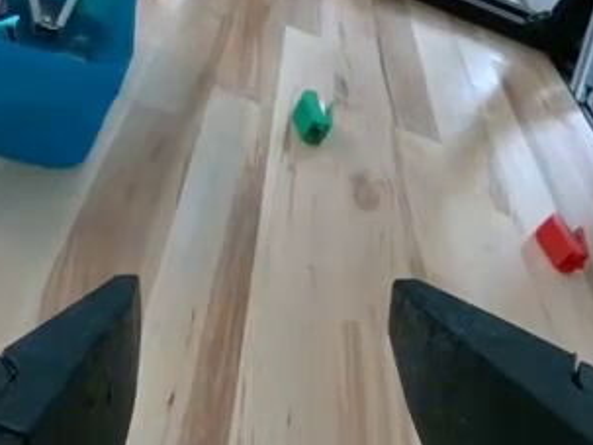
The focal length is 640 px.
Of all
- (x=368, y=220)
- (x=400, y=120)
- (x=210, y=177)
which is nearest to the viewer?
(x=210, y=177)

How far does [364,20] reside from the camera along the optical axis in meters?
0.631

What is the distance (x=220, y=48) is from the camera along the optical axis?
1.536 feet

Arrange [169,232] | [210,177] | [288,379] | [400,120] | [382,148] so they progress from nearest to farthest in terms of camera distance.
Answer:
[288,379]
[169,232]
[210,177]
[382,148]
[400,120]

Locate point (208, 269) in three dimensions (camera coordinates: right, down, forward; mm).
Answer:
(-43, 22, 301)

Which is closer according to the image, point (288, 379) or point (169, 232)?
point (288, 379)

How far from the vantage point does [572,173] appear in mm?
557

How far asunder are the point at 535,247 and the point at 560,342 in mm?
83

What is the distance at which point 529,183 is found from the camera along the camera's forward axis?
512 mm

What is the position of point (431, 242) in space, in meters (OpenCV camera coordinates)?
(0.080, 0.012, 0.396)

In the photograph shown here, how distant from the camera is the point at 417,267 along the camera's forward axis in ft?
1.216

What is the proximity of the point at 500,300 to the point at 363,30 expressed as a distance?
0.327m

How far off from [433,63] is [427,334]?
0.558 m

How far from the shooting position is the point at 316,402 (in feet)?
0.893

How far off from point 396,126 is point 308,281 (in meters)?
0.205

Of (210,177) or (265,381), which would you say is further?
(210,177)

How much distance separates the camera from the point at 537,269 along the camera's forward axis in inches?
16.66

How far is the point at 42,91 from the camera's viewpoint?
0.265 meters

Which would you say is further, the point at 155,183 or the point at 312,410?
the point at 155,183

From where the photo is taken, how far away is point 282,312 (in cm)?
30.2

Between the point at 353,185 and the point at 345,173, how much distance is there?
11mm

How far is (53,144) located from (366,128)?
24.6 centimetres

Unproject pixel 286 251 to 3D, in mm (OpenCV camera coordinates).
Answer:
(-6, 15, 333)
